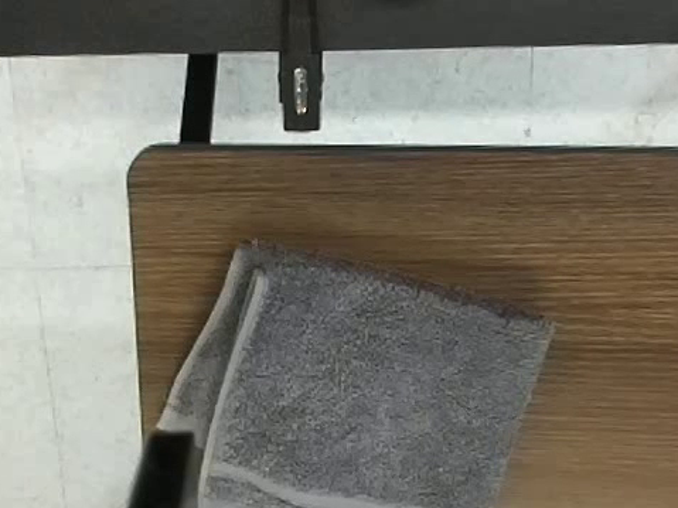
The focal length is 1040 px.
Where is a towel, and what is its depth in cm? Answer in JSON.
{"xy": [354, 384], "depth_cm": 55.2}
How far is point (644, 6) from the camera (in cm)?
47.8
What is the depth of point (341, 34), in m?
0.49
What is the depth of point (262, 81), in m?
1.21
